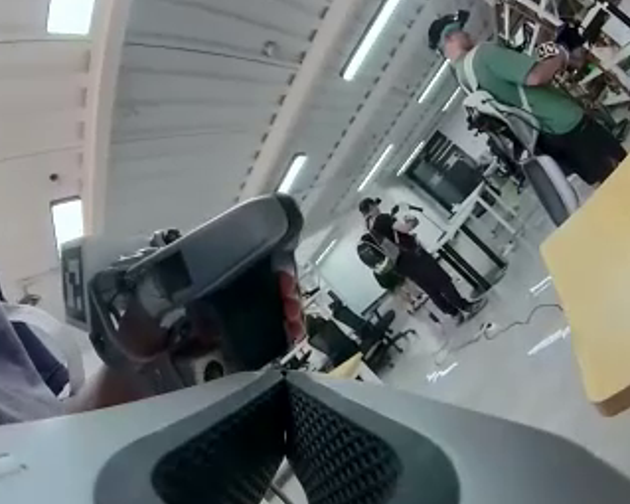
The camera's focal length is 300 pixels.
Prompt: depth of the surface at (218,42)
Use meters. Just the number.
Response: 1.828

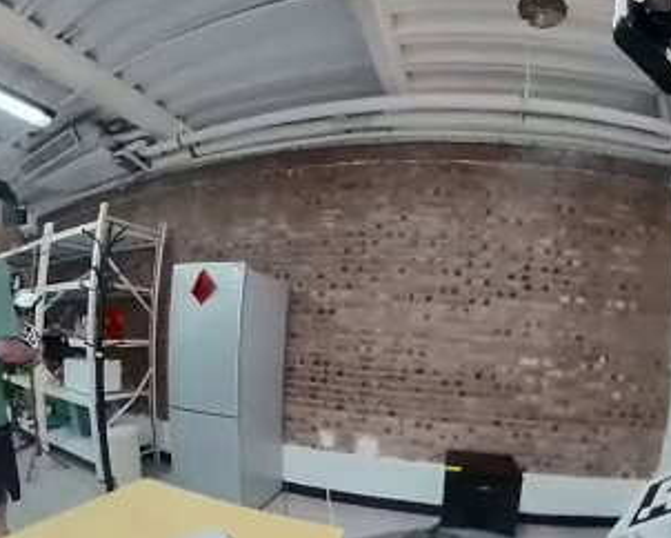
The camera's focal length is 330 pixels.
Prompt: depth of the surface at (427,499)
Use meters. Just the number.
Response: 1.781

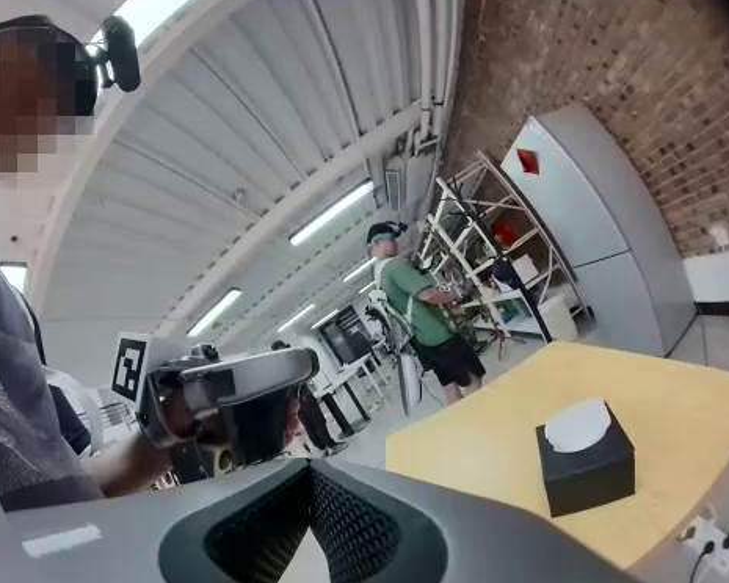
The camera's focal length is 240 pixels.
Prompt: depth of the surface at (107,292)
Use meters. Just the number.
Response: 1.662

